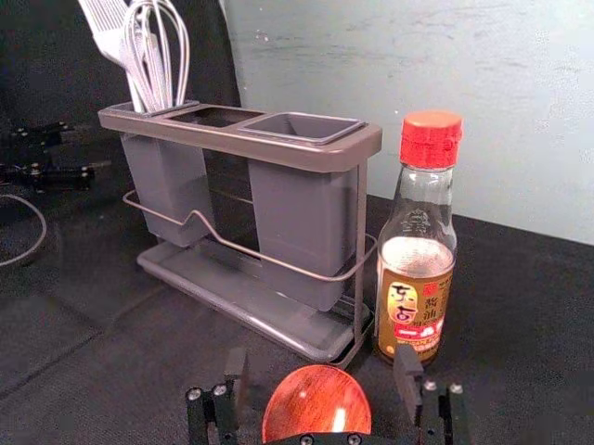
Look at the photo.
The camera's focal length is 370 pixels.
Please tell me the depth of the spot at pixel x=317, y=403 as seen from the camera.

About 211 mm

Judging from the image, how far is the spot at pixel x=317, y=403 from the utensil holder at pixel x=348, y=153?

About 144 mm

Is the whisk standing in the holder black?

No, the whisk is white.

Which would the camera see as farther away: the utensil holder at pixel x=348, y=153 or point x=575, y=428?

Point x=575, y=428

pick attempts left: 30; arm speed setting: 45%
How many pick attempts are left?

There are 30 pick attempts left.

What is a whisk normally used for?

Beating or mixing food

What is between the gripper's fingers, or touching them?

A round, reddish-brown, shiny object is between the gripper's fingers, though it isn't clear whether they are touching it.

